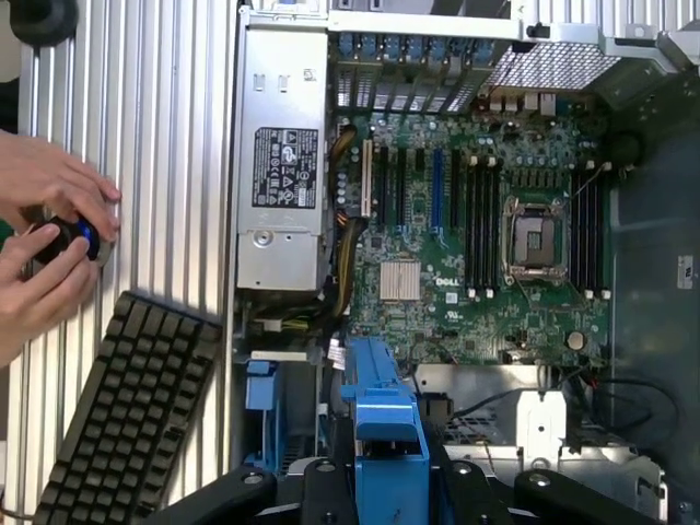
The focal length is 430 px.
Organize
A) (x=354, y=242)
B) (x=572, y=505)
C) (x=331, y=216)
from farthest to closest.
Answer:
(x=331, y=216) → (x=354, y=242) → (x=572, y=505)

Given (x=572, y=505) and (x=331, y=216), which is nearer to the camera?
(x=572, y=505)

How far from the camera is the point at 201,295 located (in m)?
0.50

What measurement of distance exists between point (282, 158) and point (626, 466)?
1.408ft

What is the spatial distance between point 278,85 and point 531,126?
0.31m

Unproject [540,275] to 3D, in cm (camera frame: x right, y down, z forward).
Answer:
(21.8, 0.9, 48.9)

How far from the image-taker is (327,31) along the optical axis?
1.126ft

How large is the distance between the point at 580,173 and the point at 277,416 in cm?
42.8

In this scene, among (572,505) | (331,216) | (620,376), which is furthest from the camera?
(620,376)

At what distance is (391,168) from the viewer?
1.612ft

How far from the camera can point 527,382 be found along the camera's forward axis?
1.651 ft

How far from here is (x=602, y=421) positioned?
49.5cm

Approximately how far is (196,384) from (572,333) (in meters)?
0.43

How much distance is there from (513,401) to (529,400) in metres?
0.02

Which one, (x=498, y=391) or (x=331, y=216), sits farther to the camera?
(x=498, y=391)

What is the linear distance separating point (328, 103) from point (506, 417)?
0.35 m

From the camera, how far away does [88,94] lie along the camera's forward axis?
50.6cm

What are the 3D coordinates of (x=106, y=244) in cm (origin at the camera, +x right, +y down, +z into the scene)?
(-27.9, -2.7, 49.1)

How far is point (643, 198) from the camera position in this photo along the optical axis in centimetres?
45.0

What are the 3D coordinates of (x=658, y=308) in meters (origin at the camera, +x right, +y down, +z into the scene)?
(0.308, 0.041, 0.424)

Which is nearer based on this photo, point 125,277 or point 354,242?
point 354,242

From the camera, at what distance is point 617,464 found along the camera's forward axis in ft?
1.35

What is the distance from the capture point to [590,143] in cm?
49.6
